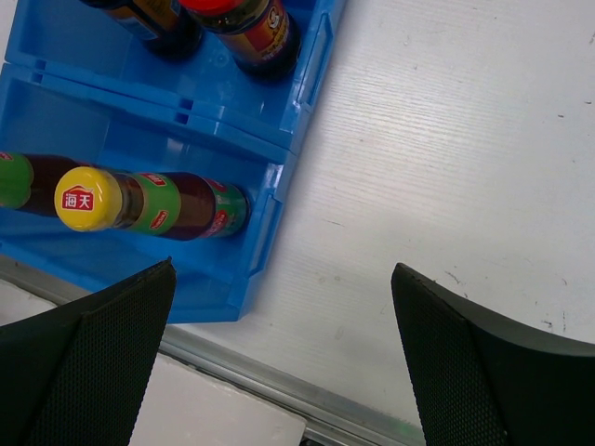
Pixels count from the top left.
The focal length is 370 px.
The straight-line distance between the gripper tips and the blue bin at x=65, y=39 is 325 millimetres.
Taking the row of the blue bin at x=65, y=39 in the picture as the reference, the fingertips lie below it.
